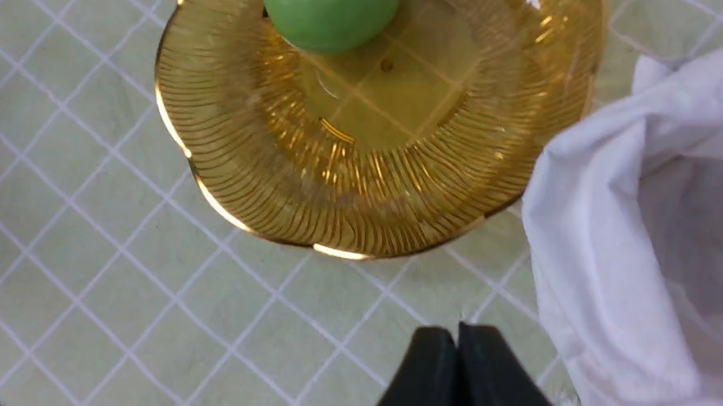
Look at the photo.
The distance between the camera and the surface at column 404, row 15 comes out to 43.0 cm.
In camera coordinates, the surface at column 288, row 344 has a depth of 40.0 cm.
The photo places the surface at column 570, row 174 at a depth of 31.4 cm.
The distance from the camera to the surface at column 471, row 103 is 41.0 cm.
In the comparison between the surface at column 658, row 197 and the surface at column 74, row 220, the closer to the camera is the surface at column 658, row 197.
